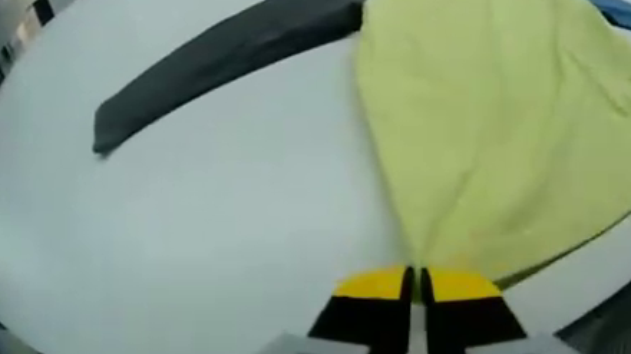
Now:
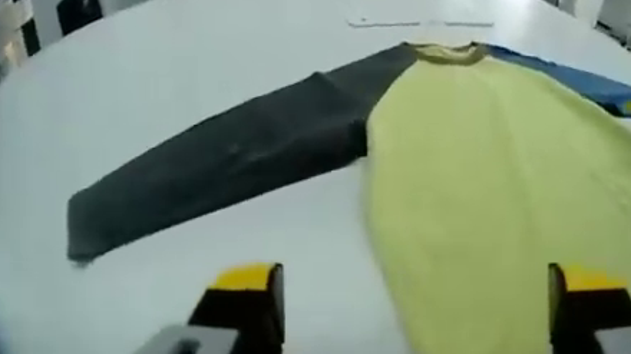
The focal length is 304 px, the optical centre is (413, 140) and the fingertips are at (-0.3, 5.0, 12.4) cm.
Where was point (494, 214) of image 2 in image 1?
[473, 85]
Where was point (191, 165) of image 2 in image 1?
[204, 57]
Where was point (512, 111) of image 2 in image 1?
[502, 6]
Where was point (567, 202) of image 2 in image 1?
[548, 84]
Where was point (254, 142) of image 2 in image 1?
[261, 31]
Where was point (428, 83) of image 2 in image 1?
out of view
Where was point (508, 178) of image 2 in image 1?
[493, 62]
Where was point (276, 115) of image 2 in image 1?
[282, 8]
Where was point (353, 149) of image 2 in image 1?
[349, 30]
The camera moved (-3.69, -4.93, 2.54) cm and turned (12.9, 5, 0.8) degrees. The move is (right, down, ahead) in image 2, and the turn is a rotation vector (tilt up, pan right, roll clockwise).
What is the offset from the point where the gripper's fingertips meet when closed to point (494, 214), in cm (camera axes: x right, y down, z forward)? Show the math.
In image 1: (473, 85)
Lens distortion: too large to triangulate
Estimated depth ~ 22.0 cm
Right of the camera ~ 6.1 cm
Down from the camera ~ 5.6 cm
From the fingertips = (right, down, depth) - fingertips = (6.1, 5.6, 22.0) - (-0.3, 5.0, 12.4) = (6.4, 0.6, 9.6) cm
Would closing now pinch that exact spot? no
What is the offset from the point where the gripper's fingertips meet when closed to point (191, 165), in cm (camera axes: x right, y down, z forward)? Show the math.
In image 1: (204, 57)
Lens distortion: too large to triangulate
Estimated depth ~ 21.2 cm
Right of the camera ~ -19.4 cm
Down from the camera ~ 2.2 cm
From the fingertips = (right, down, depth) - fingertips = (-19.4, 2.2, 21.2) - (-0.3, 5.0, 12.4) = (-19.1, -2.8, 8.8) cm
Would closing now pinch that exact spot? no
